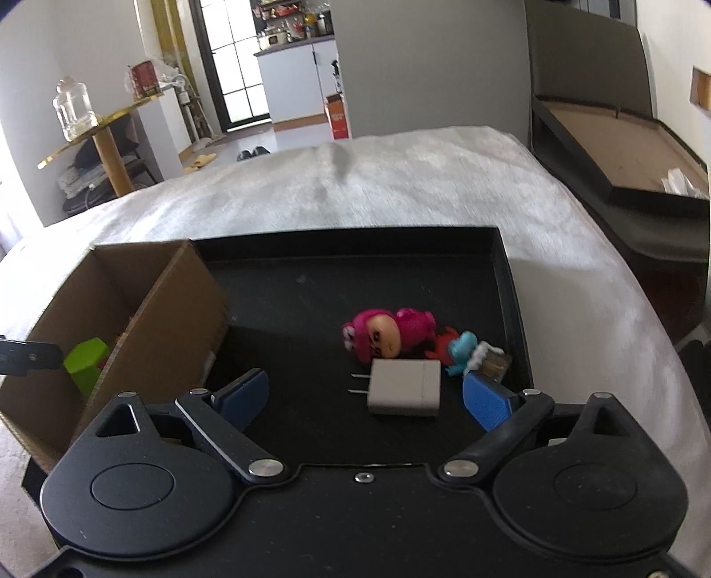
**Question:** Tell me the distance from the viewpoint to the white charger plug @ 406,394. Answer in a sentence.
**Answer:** The white charger plug @ 406,394 is at a depth of 19.2 cm.

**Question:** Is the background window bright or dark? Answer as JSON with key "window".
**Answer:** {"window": "bright"}

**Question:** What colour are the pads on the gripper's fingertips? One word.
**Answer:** Blue

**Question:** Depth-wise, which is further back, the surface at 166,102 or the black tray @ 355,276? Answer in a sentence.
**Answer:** Comparing the black tray @ 355,276 and the surface at 166,102, the more distant object is the surface at 166,102.

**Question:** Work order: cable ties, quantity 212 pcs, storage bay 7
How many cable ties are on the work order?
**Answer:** The work order lists 212 pcs of cable ties.

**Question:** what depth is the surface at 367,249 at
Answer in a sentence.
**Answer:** The surface at 367,249 has a depth from the camera of 31.3 cm.

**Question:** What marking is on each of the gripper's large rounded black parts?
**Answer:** A circular outline

